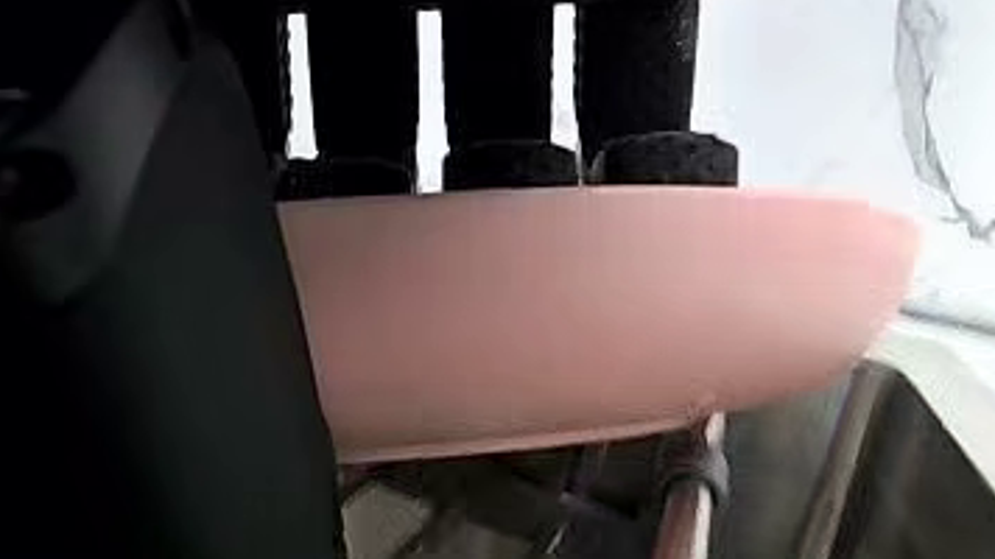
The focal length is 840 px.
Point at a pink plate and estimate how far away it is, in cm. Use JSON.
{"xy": [507, 317], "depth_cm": 8.3}
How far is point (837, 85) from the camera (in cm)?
37.1
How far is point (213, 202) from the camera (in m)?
0.06
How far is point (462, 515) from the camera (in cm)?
9.9
